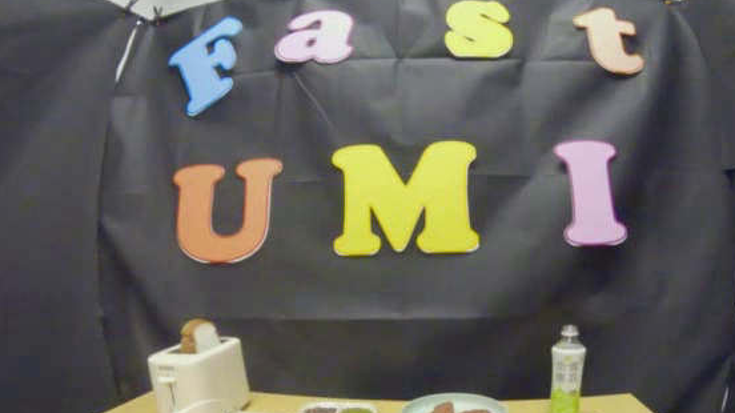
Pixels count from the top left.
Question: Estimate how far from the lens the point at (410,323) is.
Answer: I'd estimate 94.1 cm.

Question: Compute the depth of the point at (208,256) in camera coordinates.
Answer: Roughly 106.0 cm.

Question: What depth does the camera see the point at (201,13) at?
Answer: Estimated at 124.8 cm.

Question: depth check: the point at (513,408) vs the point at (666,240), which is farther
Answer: The farther one is the point at (666,240).

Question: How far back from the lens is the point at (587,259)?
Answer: It's 90.2 cm away.

